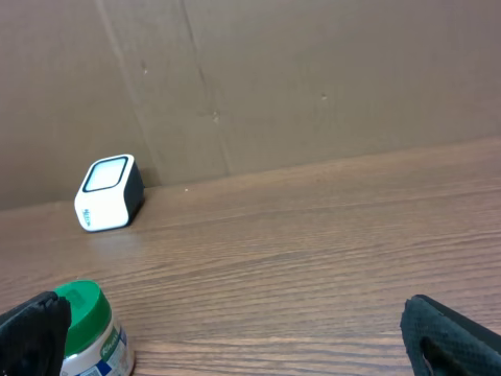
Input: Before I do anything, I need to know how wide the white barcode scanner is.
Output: 11.6 centimeters
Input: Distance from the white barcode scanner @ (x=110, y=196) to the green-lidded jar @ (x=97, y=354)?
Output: 32.5 centimeters
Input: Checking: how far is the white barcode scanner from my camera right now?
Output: 55.0 centimeters
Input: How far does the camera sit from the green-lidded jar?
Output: 26.4 centimeters
